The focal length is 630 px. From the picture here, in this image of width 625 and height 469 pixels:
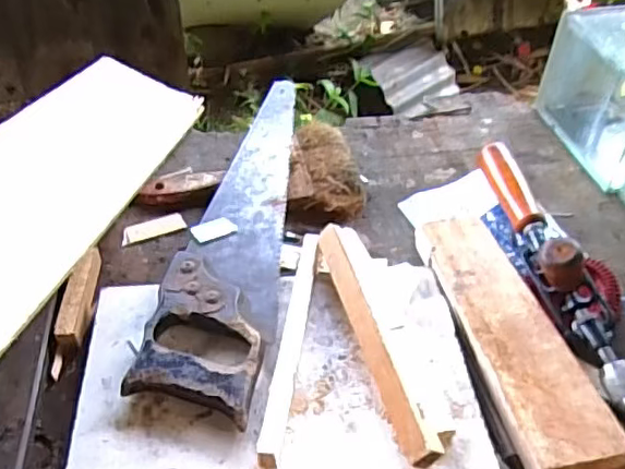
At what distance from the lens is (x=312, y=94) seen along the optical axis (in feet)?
8.00

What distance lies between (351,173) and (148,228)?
20.7 centimetres

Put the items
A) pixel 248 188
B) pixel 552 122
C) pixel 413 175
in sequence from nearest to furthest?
pixel 248 188
pixel 413 175
pixel 552 122

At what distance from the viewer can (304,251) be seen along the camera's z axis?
0.54 m

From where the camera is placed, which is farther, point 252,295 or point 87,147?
point 87,147

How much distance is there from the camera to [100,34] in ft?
7.56

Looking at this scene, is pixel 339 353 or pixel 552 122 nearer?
pixel 339 353

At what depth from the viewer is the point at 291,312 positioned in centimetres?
49.2

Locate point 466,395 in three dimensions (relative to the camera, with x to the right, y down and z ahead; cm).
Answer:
(11.1, 11.6, 45.7)

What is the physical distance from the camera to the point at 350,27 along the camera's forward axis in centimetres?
282.3

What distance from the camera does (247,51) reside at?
2.60 m

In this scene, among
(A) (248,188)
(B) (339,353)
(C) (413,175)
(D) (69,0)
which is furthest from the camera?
(D) (69,0)

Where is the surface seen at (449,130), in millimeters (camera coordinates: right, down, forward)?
(162, -123, 747)

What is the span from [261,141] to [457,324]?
298mm

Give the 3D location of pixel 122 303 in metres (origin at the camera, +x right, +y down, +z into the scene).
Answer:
(-0.154, 0.056, 0.516)

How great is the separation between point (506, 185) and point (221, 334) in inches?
11.77

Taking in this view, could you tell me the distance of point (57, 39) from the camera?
7.416 ft

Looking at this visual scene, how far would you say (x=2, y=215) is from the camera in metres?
0.48

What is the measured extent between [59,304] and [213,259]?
0.421 feet

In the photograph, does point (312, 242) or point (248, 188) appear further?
point (248, 188)

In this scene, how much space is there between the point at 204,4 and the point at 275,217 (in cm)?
181.4

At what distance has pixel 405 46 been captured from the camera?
245.0 centimetres

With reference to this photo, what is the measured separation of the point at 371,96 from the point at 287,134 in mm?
1755
